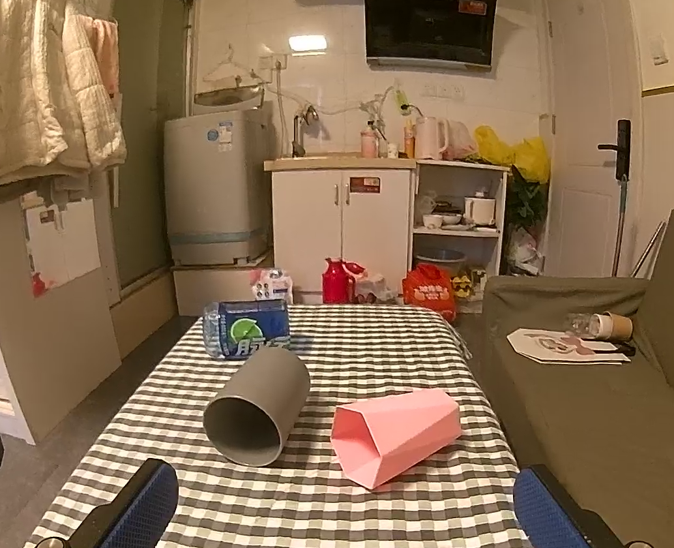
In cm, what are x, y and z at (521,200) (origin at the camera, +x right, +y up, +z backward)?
(99.0, 43.3, -201.7)

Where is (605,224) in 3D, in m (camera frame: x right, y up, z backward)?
(1.140, 0.266, -1.445)

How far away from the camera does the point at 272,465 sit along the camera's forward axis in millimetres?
308

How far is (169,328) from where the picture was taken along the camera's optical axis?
6.427 feet

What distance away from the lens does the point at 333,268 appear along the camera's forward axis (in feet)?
5.75

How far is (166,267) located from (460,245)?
1628 mm

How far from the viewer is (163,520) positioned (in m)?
0.08

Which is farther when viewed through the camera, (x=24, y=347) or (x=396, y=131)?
(x=396, y=131)

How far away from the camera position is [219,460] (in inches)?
12.29

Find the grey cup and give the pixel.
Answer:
[255,408]

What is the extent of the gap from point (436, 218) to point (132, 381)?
1.69 metres

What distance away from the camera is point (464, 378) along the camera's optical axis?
0.44 metres

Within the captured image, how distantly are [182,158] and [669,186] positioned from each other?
2.12 m

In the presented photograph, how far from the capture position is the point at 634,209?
47.75 inches

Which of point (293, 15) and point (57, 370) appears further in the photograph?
point (293, 15)

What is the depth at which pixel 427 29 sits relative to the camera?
1.99 m

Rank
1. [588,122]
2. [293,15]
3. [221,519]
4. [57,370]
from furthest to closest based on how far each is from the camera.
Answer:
[293,15] > [588,122] > [57,370] > [221,519]

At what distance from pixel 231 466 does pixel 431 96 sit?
7.755 ft
